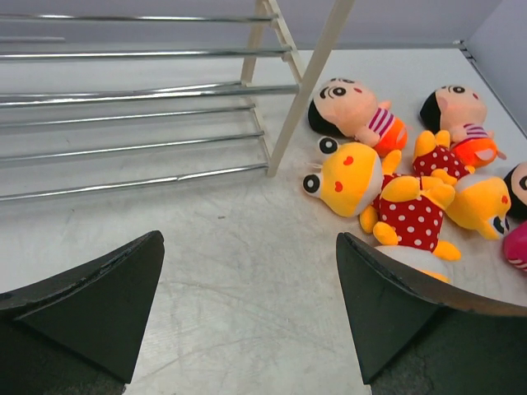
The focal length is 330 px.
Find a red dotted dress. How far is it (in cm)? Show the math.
Position in the image: (416, 220)
Opposite edges: (380, 214), (440, 226)
Size in pixels = √((440 − 380)² + (226 − 214)²) = 61 px
Real size ≈ 8.0 cm
Distance from the camera = focal length × real size ÷ size in pixels = 330 × 8.0 ÷ 61 = 43.3 cm
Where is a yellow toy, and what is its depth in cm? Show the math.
Position in the image: (480, 206)
Opposite edges: (476, 230), (480, 175)
Size in pixels = √((480 − 476)² + (230 − 175)²) = 55 px
Real size ≈ 8.8 cm
Distance from the camera = focal length × real size ÷ size in pixels = 330 × 8.8 ÷ 55 = 52.8 cm
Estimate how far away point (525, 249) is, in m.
0.501
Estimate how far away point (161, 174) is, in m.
0.490
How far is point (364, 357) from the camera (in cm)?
11.2
